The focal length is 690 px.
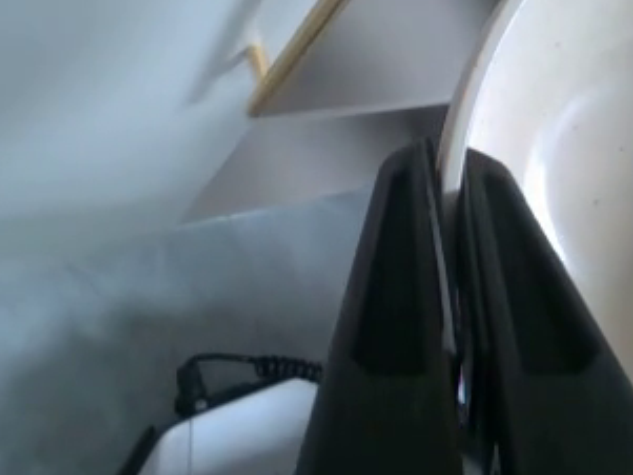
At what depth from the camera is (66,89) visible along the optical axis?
335 millimetres

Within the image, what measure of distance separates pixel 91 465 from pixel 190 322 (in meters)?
0.196

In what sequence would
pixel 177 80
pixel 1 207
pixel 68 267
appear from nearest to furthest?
pixel 177 80, pixel 1 207, pixel 68 267

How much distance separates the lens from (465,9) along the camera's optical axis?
68.0 centimetres

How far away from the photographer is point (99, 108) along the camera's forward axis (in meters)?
0.373

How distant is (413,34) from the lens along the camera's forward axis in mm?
645

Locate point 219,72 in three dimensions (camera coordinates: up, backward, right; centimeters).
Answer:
(9.0, -37.6, -5.1)

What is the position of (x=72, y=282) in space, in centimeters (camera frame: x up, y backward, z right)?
(-5.2, -86.2, -28.9)

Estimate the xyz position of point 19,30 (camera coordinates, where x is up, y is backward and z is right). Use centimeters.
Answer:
(7.9, -27.1, -11.2)

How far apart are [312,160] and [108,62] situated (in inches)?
22.33

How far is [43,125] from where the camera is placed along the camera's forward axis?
372mm

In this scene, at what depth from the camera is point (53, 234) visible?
627 millimetres

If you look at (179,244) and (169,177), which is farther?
(179,244)

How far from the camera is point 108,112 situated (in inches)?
15.07

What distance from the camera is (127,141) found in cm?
44.3

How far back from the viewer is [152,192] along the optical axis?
593mm

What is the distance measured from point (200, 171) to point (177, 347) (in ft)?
1.246

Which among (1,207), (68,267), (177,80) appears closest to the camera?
(177,80)

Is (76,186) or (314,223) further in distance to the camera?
(314,223)

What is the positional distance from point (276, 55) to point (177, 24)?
86mm

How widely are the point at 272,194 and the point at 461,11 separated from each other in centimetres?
31.7

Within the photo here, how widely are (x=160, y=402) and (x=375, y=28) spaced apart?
52.5 cm
